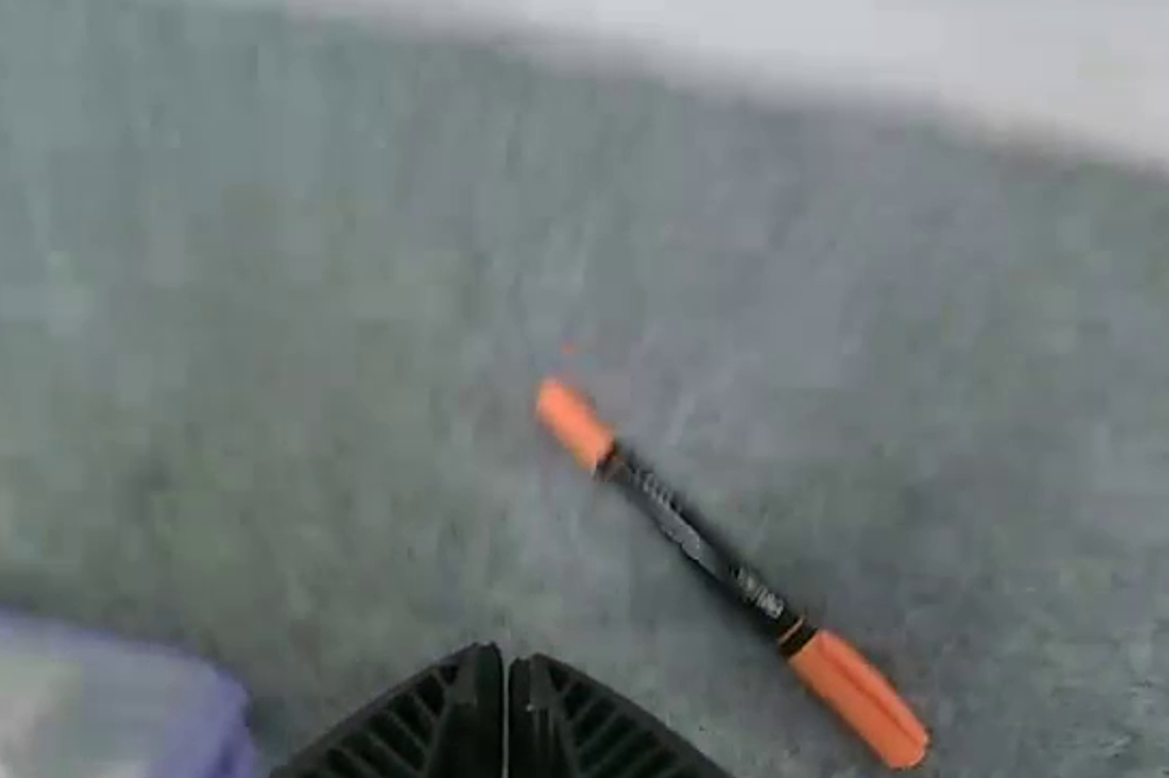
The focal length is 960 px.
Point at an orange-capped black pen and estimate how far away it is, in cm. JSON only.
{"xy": [734, 575], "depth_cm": 25.4}
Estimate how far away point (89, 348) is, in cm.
25.7
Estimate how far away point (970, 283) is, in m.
0.287
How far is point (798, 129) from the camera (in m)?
0.298
